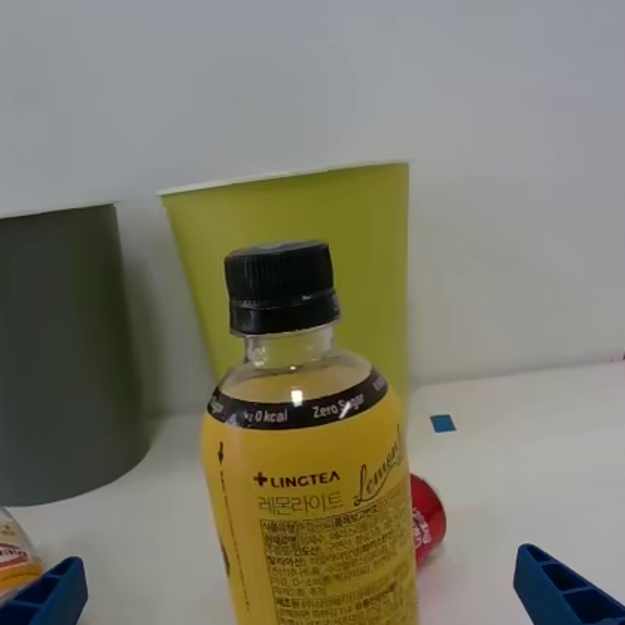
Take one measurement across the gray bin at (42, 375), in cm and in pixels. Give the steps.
Real span ≈ 22.6 cm
Opposite edges: (17, 217), (56, 499)
Apparent span = √((56 - 17)² + (499 - 217)²) = 285 px
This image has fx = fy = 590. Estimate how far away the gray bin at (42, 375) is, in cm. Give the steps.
Depth = focal length × real span / apparent span = 590 × 22.6 / 285 = 46.8 cm
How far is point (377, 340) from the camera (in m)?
0.458
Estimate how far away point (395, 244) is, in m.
0.450
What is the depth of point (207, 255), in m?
0.426
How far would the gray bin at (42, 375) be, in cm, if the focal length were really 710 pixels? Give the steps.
Depth = focal length × real span / apparent span = 710 × 22.6 / 285 = 56.3 cm
